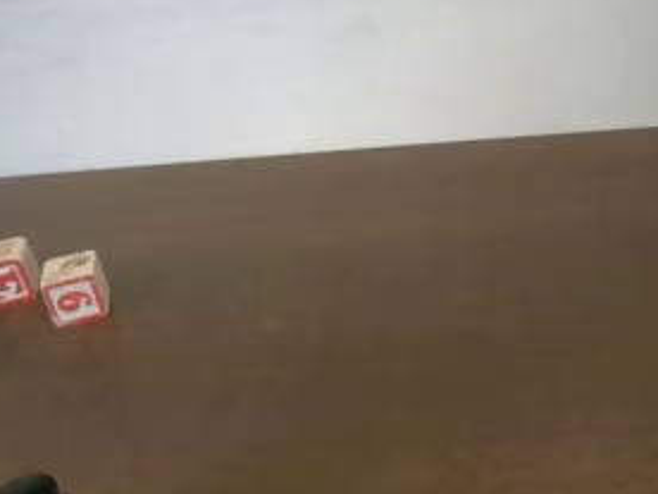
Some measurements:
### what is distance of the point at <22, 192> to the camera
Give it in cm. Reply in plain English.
Depth: 67 centimeters.

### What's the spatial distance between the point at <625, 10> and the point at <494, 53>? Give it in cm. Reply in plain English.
They're about 10 centimeters apart.

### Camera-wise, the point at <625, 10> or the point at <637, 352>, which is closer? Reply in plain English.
The point at <637, 352> is closer to the camera.

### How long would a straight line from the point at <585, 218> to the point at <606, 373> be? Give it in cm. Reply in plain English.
approx 15 centimeters

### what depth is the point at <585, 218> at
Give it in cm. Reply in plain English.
That's 48 centimeters.

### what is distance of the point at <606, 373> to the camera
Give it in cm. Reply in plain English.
About 36 centimeters.

